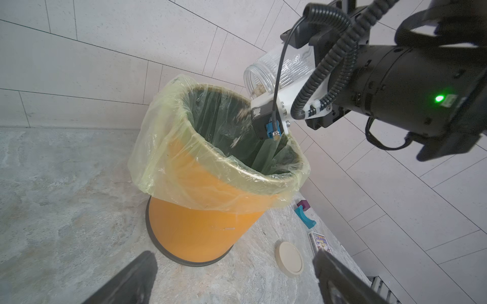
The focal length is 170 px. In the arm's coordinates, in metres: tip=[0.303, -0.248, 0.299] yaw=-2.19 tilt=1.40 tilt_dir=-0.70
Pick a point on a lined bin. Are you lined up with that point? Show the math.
Lined bin: pixel (199, 221)
Going straight down, the gripper lands: below the picture
Offset right in the picture ≈ 0.007 m
Offset up in the picture ≈ 0.103 m
Picture right, in the arm's axes = (cos(yaw), sin(yaw)) = (cos(-2.19), sin(-2.19)) = (-0.580, -0.814)
Picture up, in the arm's axes = (-sin(yaw), cos(yaw)) = (0.814, -0.580)
Move = offset right × picture right + offset up × picture up = 0.007 × (-0.580, -0.814) + 0.103 × (0.814, -0.580) = (0.080, -0.065) m
Target = tip + move = (0.303, -0.248) + (0.080, -0.065) = (0.383, -0.313) m
Distance to move = √(0.080² + (-0.065)²) = 0.103 m
Lined up (within 0.02 m)? 0.103 ≥ 0.02, so no
